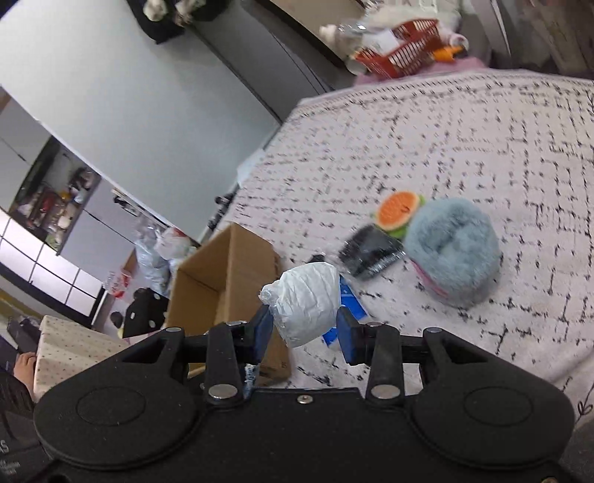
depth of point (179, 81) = 45.3 in
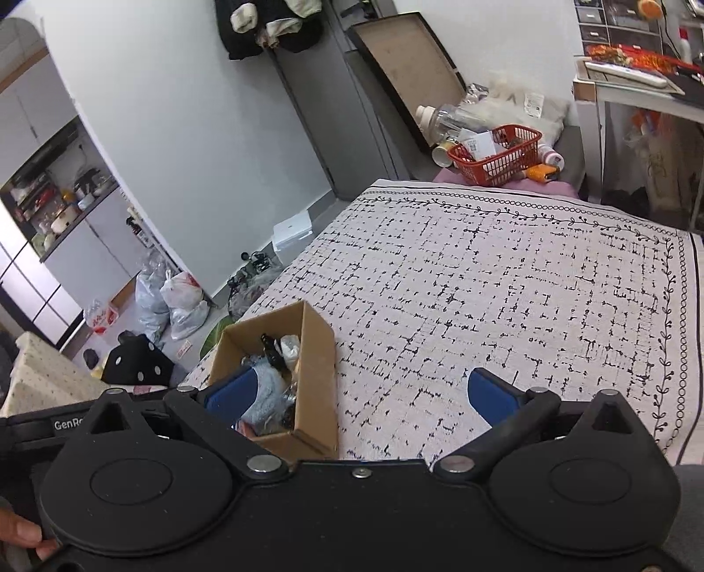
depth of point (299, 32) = 37.2 in
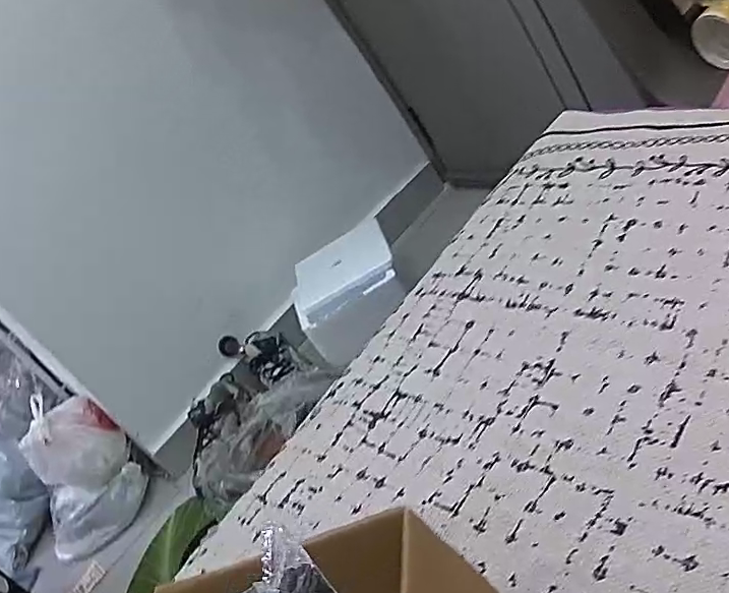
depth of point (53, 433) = 50.2 in
